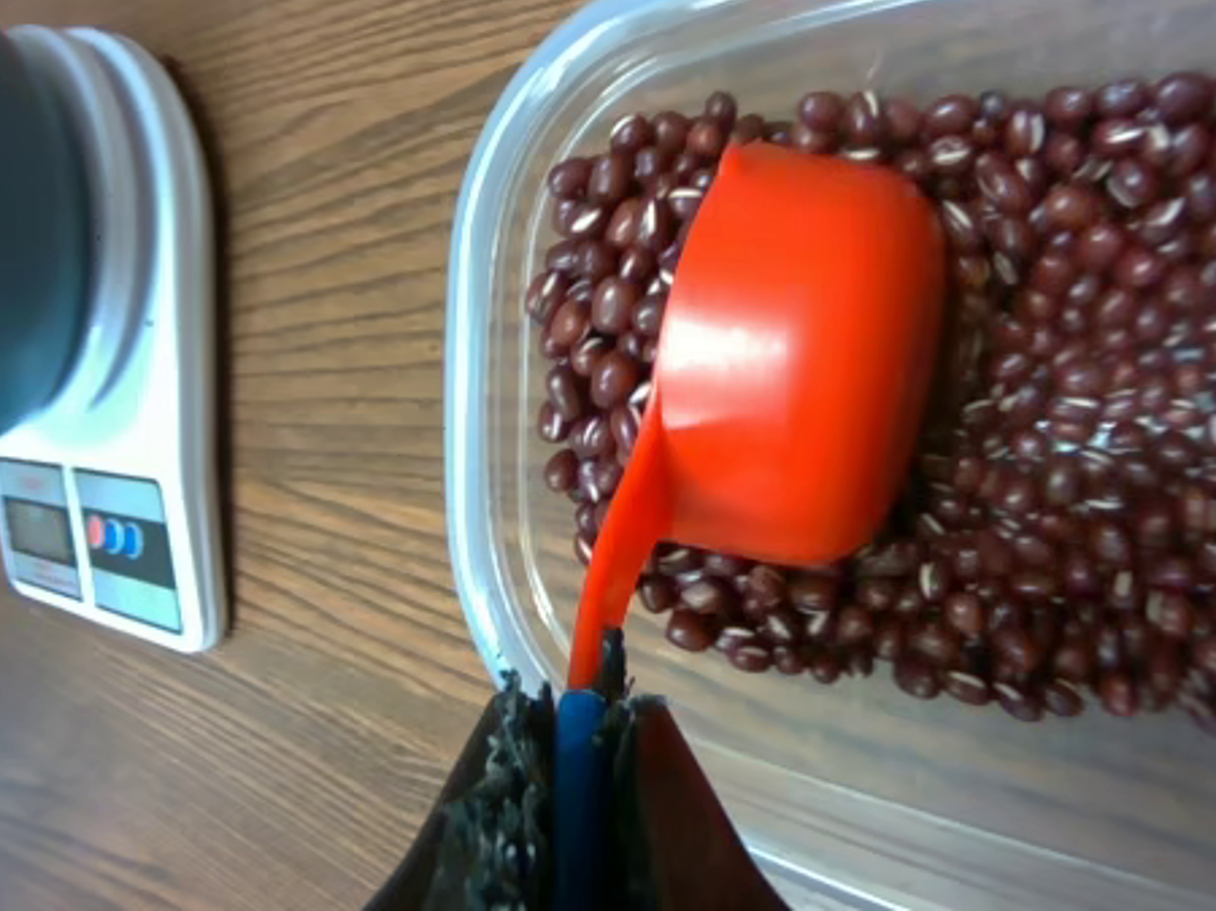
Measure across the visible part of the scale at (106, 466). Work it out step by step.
Actual size ≈ 21.4 cm
Edge pixels: (88, 31), (110, 625)
Apparent size = √((110 - 88)² + (625 - 31)²) = 594 px
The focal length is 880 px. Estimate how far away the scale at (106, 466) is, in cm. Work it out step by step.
Distance = focal length × actual size / apparent size = 880 × 21.4 / 594 = 31.7 cm
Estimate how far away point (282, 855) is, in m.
0.297
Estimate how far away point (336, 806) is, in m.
0.278
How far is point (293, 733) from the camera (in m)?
0.290
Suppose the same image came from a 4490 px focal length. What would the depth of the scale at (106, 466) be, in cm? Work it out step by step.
Distance = focal length × actual size / apparent size = 4490 × 21.4 / 594 = 161.8 cm
